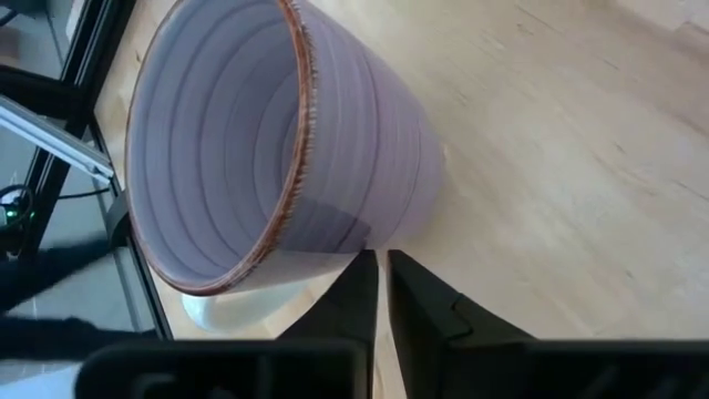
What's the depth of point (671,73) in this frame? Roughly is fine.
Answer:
118 millimetres.
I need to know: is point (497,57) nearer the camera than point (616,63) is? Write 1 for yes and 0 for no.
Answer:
0
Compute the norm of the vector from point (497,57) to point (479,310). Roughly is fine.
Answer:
122 millimetres.
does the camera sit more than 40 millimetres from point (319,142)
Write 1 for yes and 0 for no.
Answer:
1
